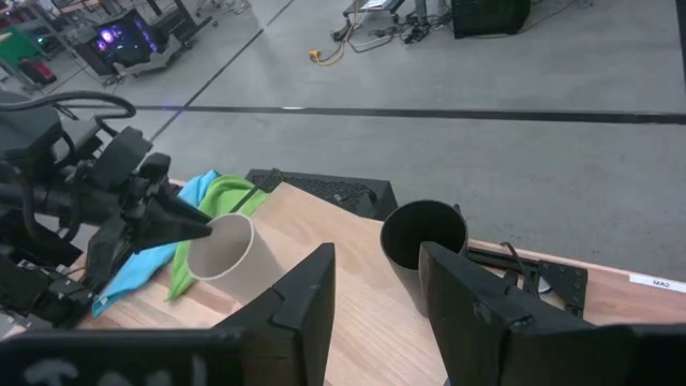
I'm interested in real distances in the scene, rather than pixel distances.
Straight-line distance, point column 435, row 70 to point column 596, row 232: 157 centimetres.
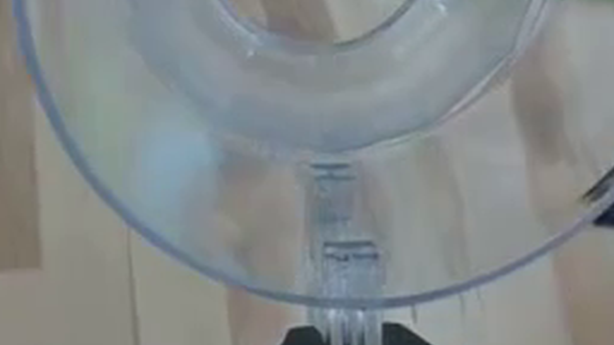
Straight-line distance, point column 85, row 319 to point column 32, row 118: 11 centimetres.
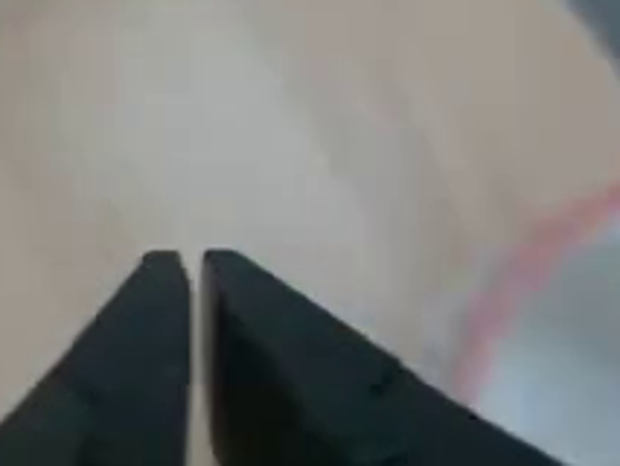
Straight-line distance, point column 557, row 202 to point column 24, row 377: 15 centimetres.
